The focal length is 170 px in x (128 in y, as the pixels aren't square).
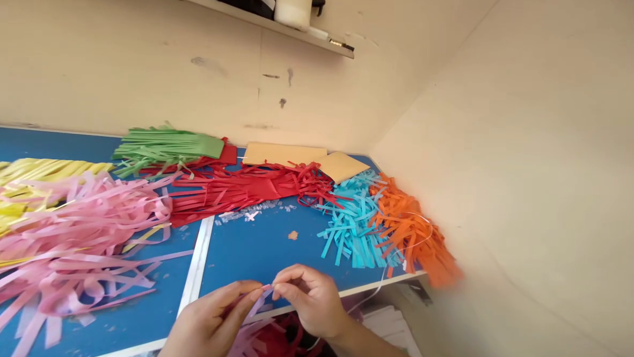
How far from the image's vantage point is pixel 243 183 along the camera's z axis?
0.469 metres

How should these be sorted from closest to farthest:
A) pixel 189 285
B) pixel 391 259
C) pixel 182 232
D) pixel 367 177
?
pixel 189 285 < pixel 182 232 < pixel 391 259 < pixel 367 177

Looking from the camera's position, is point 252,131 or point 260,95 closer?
point 260,95

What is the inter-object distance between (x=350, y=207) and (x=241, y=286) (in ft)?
1.100

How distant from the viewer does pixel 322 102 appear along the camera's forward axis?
1.761 ft

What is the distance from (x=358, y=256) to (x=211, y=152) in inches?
21.26

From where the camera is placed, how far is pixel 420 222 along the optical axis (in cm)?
45.5

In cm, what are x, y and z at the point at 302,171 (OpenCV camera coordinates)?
(-4.2, -2.8, 51.6)

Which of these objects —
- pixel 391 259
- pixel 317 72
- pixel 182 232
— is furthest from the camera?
pixel 317 72

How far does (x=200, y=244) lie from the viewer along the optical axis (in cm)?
33.1

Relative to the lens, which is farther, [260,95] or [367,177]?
[367,177]

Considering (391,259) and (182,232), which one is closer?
(182,232)

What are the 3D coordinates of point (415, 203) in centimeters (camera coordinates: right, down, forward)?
(33.2, 11.0, 55.7)

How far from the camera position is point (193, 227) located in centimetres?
35.5

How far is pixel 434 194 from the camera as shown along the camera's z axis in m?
0.612

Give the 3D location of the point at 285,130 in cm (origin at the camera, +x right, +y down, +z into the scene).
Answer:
(-11.0, -22.6, 60.5)

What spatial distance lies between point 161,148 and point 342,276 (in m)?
0.595

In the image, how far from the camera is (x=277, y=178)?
0.528m

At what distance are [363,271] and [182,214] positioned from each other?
420 millimetres

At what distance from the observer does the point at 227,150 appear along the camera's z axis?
562 millimetres

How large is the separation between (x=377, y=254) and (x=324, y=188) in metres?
0.258

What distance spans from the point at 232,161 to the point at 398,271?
0.599 metres

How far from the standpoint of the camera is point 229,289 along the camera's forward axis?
194 millimetres
